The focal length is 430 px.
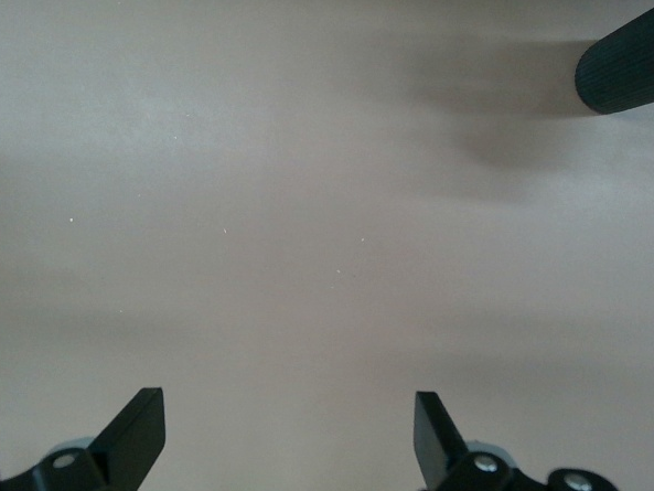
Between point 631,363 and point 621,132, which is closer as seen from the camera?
point 621,132

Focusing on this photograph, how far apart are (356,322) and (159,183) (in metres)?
0.338

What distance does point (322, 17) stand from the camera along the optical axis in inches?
21.90

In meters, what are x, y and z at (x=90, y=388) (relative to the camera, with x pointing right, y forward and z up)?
(-0.354, 0.629, -0.215)

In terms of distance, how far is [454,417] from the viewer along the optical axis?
625mm

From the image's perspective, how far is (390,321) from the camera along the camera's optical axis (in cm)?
60.8

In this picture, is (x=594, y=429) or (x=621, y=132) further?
(x=594, y=429)

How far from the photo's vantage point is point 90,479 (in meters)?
0.101

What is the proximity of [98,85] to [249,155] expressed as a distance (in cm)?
22.6

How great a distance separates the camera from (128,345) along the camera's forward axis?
2.031ft

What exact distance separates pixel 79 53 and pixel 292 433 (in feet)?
2.007

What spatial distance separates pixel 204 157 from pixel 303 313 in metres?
0.258

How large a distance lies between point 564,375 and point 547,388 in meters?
0.030

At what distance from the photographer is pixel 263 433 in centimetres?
63.3

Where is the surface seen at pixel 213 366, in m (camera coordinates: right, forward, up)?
(-0.167, 0.621, -0.178)

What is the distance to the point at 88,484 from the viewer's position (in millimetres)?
98

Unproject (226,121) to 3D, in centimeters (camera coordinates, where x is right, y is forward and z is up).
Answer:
(-13.6, 57.6, 16.7)

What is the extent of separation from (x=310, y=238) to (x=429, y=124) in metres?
0.223

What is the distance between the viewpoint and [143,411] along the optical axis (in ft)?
0.432

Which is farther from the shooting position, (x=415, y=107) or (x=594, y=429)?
(x=594, y=429)

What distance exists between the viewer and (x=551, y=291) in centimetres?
59.8
